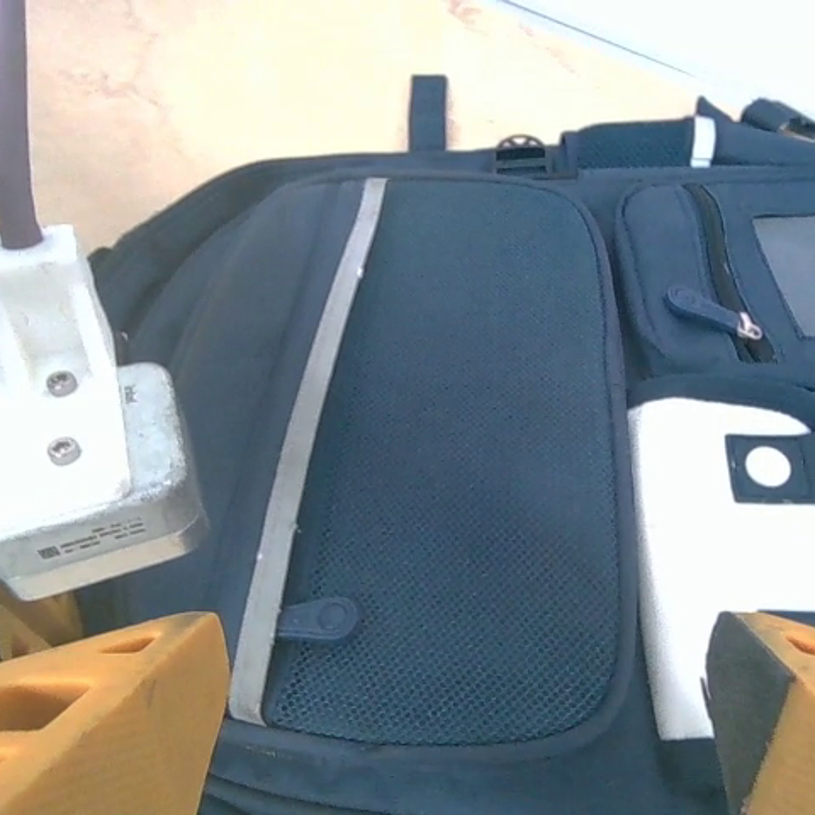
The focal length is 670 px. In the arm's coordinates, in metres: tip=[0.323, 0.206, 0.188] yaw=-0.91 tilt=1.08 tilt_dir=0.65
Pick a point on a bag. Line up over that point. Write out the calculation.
Bag: at (403, 343)
Where the gripper would land: (460, 750)
Gap right in the image ≈ -0.023 m
Gap up in the image ≈ 0.135 m
Image right, in the arm's axes = (cos(yaw), sin(yaw)) = (cos(-0.91), sin(-0.91)) = (0.614, -0.790)
Image up, in the arm's axes = (-sin(yaw), cos(yaw)) = (0.790, 0.614)
Move = gap right × image right + gap up × image up = -0.023 × (0.614, -0.790) + 0.135 × (0.790, 0.614) = (0.093, 0.101) m
Goal = tip + move = (0.323, 0.206) + (0.093, 0.101) = (0.416, 0.307) m
Distance to move = √(0.093² + 0.101²) = 0.137 m
Lined up before the move (within 0.02 m)? 0.137 ≥ 0.02, so no
